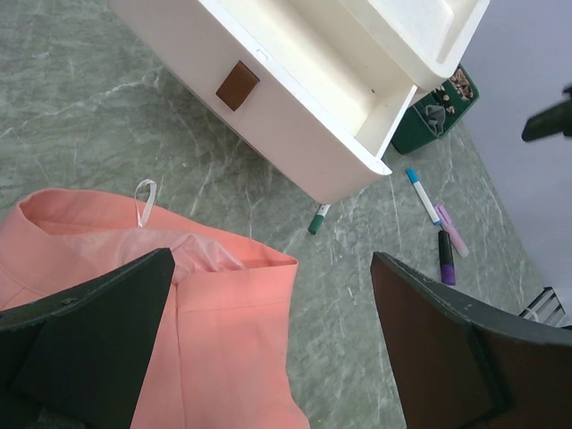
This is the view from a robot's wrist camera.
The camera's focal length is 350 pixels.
Euclidean distance, fingertips → the drawer handle near (239, 84)?
A: 64.6 inches B: 14.0 inches C: 6.5 inches D: 30.1 inches
Answer: C
